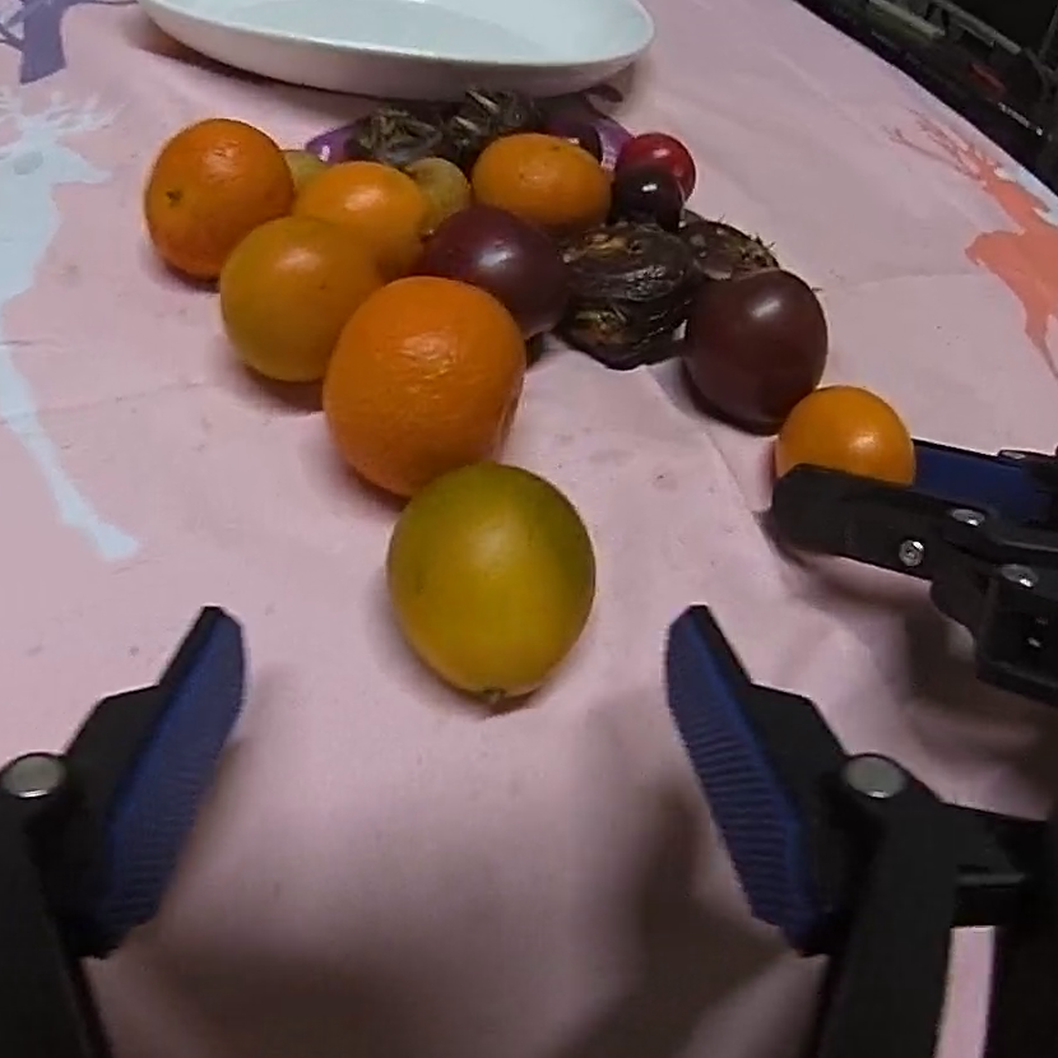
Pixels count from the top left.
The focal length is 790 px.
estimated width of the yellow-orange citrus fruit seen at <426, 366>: 37 millimetres
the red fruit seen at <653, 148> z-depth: 257 millimetres
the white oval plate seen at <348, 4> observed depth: 369 millimetres
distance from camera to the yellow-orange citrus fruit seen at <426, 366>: 146 millimetres
